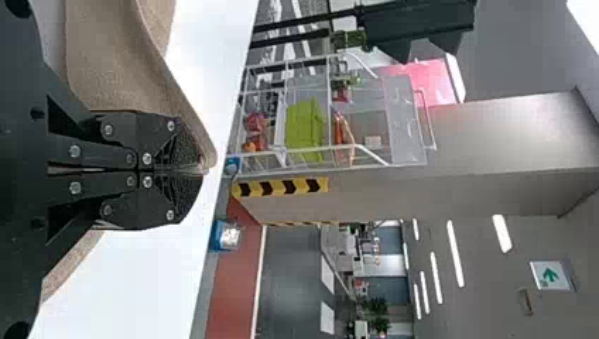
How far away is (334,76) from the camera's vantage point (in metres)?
1.980

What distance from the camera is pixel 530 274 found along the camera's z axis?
10.441ft

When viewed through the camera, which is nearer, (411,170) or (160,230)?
(160,230)

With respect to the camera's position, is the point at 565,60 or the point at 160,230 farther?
the point at 565,60

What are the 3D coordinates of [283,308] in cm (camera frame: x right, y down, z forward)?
(-25.9, 173.8, 378.1)

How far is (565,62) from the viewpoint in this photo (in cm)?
238.4

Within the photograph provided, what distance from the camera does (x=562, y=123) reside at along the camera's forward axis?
2172mm

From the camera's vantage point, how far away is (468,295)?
17.715 feet

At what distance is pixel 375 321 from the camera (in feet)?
42.165

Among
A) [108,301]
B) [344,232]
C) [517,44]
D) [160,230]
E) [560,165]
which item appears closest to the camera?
[108,301]

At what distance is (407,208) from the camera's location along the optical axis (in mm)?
2620

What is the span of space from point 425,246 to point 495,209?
7.173 metres

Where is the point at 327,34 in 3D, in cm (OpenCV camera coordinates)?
(18.8, -110.1, 251.8)

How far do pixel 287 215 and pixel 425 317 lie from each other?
28.635 ft

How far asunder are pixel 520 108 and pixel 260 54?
9.358ft

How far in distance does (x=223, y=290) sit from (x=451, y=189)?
1.912 metres

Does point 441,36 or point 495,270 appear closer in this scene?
point 441,36

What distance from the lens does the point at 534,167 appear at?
6.738 feet

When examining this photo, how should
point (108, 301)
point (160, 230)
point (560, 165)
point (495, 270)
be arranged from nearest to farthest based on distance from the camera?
point (108, 301) < point (160, 230) < point (560, 165) < point (495, 270)

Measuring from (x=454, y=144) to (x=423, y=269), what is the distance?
28.661 feet

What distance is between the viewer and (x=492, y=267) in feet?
13.781

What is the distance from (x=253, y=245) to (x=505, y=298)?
3.267m

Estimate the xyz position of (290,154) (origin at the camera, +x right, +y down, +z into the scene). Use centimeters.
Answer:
(-8.5, -8.3, 188.2)
